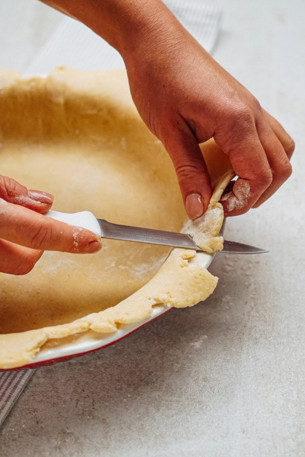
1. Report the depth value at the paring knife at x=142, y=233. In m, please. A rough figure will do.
Estimated at 0.45m.
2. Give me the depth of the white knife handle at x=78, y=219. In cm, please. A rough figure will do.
44cm, roughly.
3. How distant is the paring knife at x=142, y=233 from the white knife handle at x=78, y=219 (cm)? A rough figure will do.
The distance is about 5cm.
